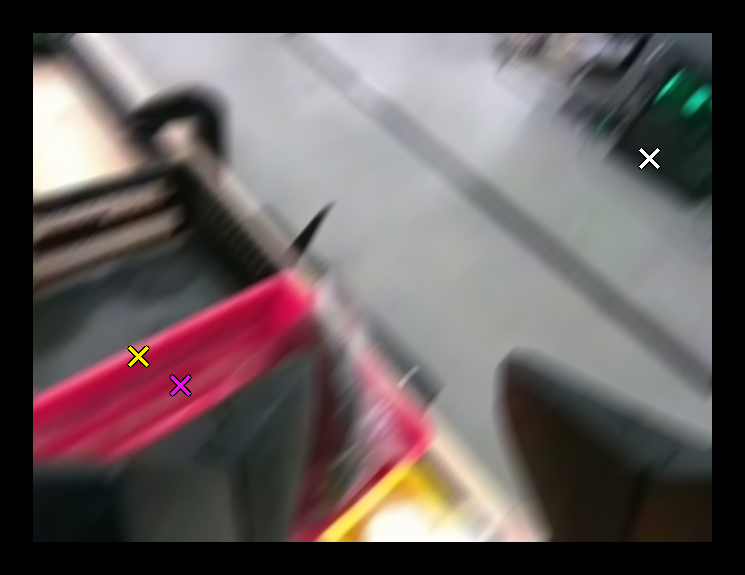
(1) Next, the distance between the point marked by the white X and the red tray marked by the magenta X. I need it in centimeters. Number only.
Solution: 264
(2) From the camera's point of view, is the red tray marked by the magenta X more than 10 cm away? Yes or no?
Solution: yes
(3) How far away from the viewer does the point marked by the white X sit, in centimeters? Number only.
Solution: 231
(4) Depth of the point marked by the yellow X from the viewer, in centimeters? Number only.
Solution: 20
